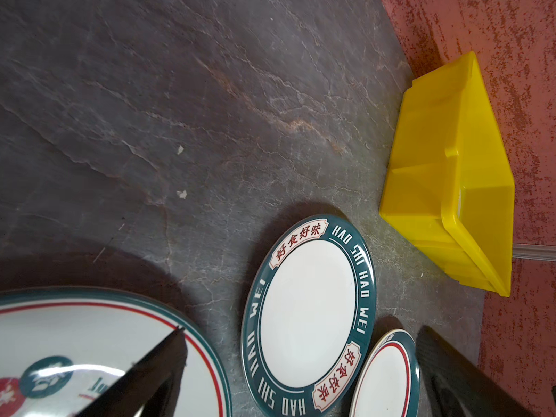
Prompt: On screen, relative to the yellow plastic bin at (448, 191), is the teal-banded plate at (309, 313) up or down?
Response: down

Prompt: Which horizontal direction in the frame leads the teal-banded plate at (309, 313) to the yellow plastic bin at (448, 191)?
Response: right

